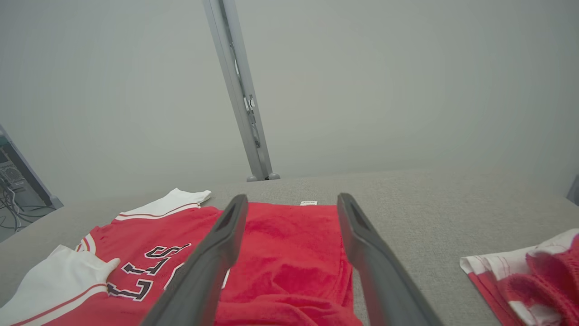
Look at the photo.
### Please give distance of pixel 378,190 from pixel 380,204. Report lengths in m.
0.044

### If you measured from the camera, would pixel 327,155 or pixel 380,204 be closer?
pixel 380,204

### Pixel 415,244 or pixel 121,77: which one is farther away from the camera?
pixel 121,77

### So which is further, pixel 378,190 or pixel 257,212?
pixel 378,190

